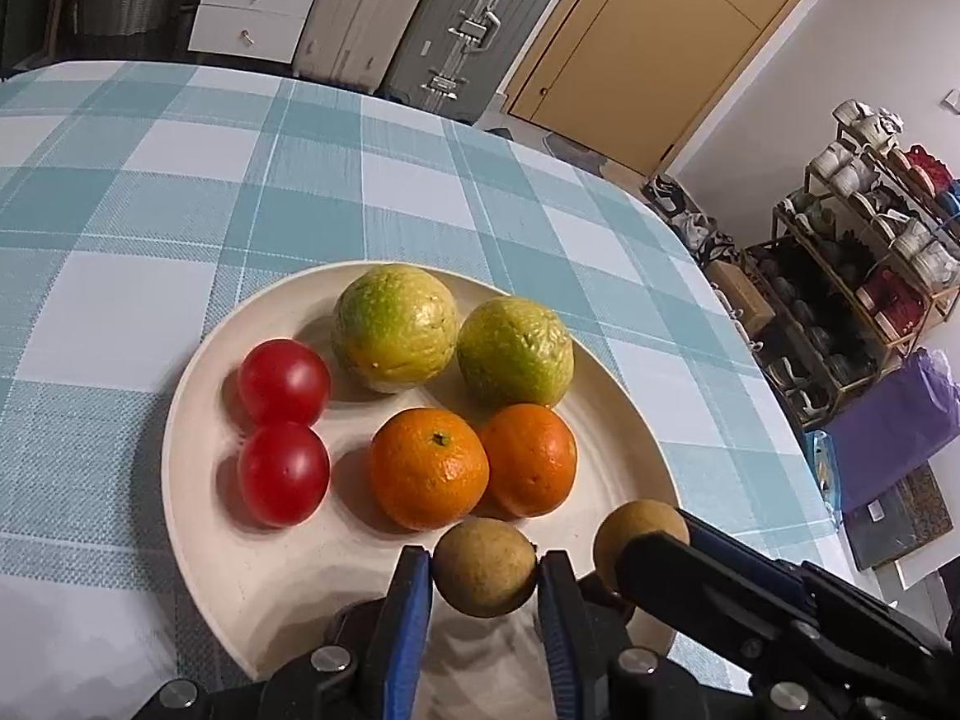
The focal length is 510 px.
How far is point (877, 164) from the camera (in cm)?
108.5
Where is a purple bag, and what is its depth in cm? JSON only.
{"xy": [917, 408], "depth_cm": 100.0}
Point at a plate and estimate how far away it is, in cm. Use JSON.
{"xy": [266, 590], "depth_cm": 13.7}
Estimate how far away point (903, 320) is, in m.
1.076
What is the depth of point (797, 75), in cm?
152.0
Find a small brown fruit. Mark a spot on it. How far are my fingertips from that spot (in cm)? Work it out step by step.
Where the fingertips would meet: at (483, 563), depth ≈ 13.1 cm
Small brown fruit: at (632, 520), depth ≈ 12.6 cm
Ahead = object depth - fingertip depth = 12.6 - 13.1 = -0.5 cm
Right of the fingertips ≈ 3.9 cm
Down from the fingertips ≈ -1.2 cm
Distance = √(ahead² + right² + down²) = √((-0.5)² + 3.9² + (-1.2)²) = 4.1 cm
